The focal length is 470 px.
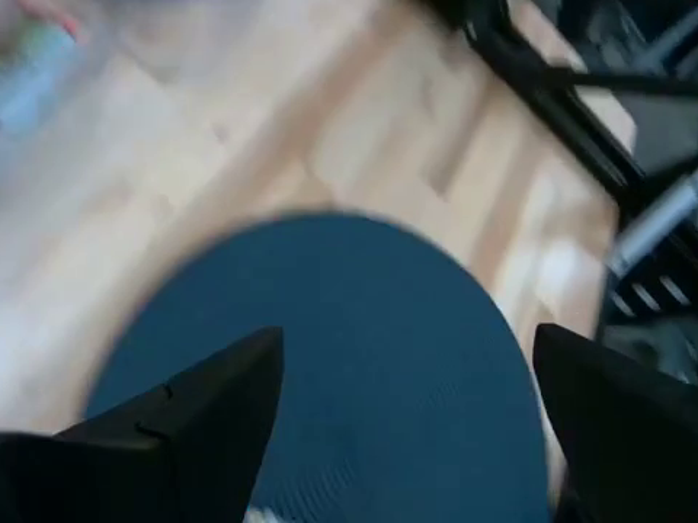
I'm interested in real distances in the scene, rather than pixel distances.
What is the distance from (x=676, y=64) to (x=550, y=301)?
1997mm

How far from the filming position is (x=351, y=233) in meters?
0.39

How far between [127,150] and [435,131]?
0.29 m

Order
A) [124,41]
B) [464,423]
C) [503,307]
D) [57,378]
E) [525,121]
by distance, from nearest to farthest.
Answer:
[57,378]
[124,41]
[464,423]
[503,307]
[525,121]

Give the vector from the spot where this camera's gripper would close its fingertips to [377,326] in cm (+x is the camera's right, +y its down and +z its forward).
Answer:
(0.8, 3.2, 27.0)

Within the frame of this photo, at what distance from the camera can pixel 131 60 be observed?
348 millimetres

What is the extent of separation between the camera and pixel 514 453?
1.335ft

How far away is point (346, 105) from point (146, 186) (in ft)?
0.65

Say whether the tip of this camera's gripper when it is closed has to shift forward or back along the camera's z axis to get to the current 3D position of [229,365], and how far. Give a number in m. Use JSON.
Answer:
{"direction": "back", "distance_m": 0.026}

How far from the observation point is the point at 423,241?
16.89 inches

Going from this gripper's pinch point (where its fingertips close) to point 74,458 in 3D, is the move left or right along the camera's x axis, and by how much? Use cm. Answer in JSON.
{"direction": "left", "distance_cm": 4.0}

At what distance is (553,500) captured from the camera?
16.27 inches

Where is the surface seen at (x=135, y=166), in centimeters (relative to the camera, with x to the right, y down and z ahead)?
(-14.5, -6.5, 32.8)

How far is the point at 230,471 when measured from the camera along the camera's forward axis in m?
0.08

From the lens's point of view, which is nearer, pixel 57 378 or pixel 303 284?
pixel 57 378

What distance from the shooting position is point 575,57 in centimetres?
67.7

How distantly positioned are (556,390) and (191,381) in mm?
70

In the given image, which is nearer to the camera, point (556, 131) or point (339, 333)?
point (339, 333)

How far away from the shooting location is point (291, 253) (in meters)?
0.36

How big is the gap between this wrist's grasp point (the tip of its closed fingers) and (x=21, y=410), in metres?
0.25

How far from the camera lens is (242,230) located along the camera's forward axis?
349mm

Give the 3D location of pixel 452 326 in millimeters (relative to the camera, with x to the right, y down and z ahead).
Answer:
(93, 58, 417)

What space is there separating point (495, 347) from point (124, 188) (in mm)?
334

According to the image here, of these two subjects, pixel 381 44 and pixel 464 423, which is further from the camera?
pixel 381 44

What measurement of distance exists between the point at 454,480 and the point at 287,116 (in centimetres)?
32.9

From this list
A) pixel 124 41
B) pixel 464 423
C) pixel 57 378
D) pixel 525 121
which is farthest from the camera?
pixel 525 121

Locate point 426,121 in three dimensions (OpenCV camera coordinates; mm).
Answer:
(80, -144, 483)
